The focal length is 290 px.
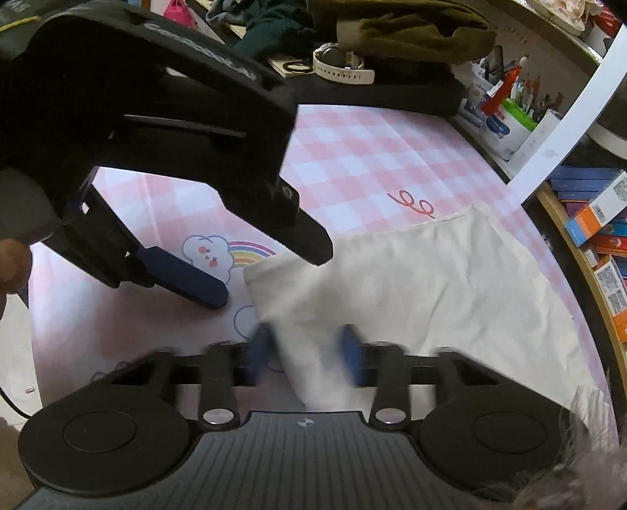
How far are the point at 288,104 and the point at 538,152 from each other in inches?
17.60

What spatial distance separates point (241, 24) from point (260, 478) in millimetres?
626

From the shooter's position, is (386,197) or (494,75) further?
(494,75)

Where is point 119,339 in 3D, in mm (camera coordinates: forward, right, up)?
(138, -103, -44)

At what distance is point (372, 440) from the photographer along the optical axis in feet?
0.16

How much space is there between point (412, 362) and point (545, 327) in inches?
10.93

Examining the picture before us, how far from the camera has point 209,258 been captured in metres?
0.18

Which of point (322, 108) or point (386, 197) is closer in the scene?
point (386, 197)

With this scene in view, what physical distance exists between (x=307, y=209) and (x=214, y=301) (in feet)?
0.35

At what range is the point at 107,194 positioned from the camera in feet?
0.60

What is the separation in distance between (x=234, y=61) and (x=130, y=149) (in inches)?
1.58

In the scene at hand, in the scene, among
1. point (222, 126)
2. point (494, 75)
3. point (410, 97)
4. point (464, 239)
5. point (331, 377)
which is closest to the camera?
point (222, 126)

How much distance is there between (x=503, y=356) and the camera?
0.661 ft

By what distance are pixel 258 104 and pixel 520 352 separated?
287mm

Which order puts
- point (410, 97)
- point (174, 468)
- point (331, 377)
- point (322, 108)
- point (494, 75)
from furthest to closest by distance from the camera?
point (494, 75), point (410, 97), point (322, 108), point (331, 377), point (174, 468)

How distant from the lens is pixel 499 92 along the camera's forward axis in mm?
342

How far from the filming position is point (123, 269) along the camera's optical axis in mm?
126

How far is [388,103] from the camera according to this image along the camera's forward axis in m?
0.36

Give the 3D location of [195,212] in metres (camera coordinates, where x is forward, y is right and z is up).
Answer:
(0.196, -0.075, 0.035)

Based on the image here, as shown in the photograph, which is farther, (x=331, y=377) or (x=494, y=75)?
(x=494, y=75)

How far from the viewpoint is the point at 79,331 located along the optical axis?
132mm

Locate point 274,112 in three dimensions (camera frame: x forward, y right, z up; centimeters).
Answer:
(6.8, -0.7, 3.8)

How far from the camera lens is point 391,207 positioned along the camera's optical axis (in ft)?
0.83
